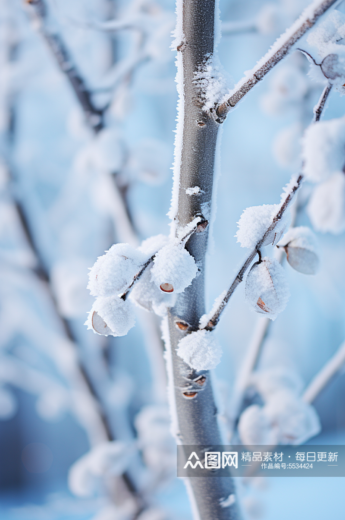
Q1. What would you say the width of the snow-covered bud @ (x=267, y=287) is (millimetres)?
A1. roughly 16 millimetres

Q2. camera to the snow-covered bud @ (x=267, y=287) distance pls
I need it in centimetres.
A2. It's 14.4 centimetres away.

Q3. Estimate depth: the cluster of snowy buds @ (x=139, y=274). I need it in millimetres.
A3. Around 146 millimetres.

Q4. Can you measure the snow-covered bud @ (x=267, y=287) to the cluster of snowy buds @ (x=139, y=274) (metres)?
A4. Straight line: 0.047 metres.

